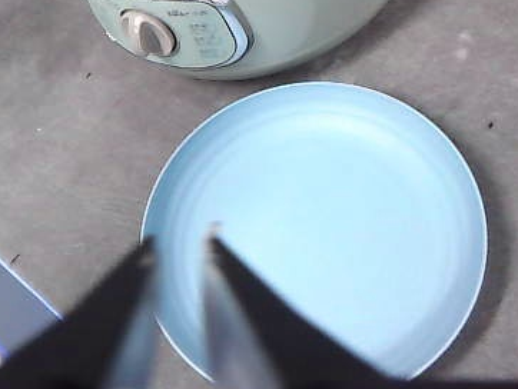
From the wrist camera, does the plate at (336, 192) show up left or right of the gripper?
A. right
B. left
A
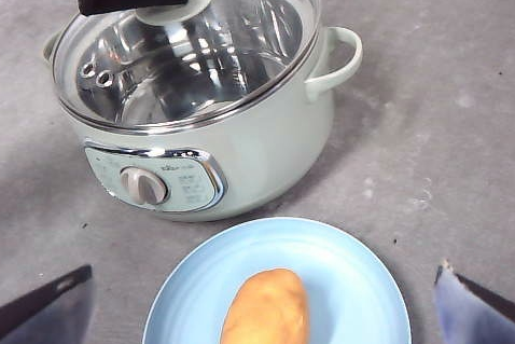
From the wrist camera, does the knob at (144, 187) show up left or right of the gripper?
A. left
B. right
A
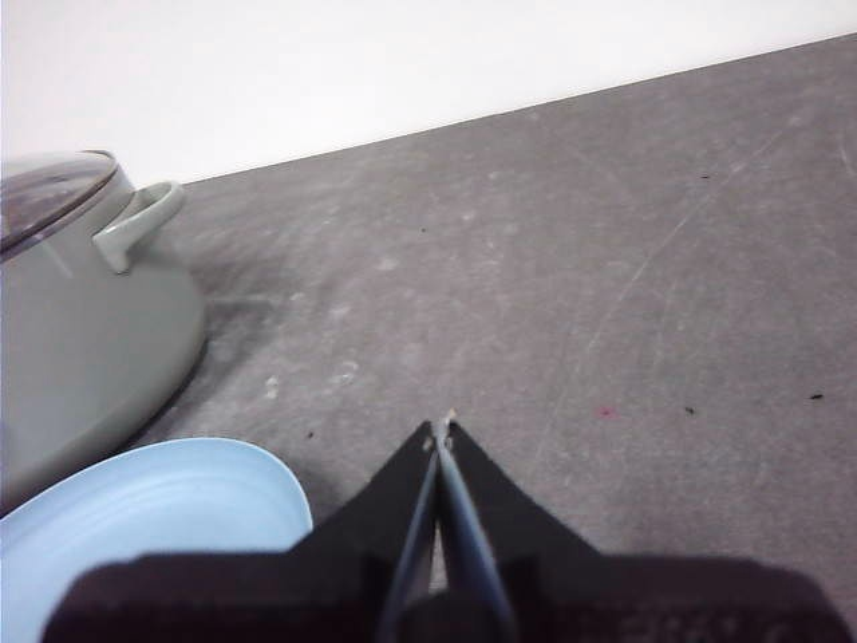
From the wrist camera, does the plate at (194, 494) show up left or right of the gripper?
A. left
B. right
A
